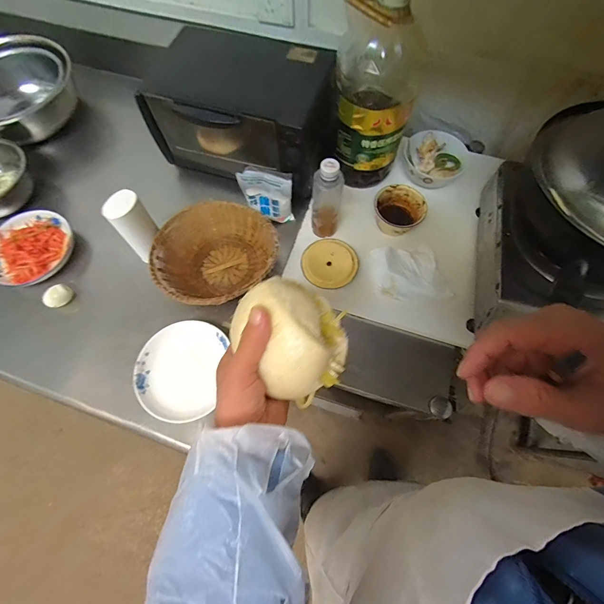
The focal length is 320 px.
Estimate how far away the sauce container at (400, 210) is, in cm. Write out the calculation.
Edge pixels: (374, 210), (427, 210)
Actual size ≈ 11.7 cm
Apparent size = 427 - 374 = 53 px
Depth = focal length × actual size / apparent size = 320 × 11.7 / 53 = 70.6 cm
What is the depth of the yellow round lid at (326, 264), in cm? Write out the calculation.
Edge pixels: (300, 263), (359, 263)
Actual size ≈ 12.2 cm
Apparent size = 359 - 300 = 59 px
Depth = focal length × actual size / apparent size = 320 × 12.2 / 59 = 66.2 cm
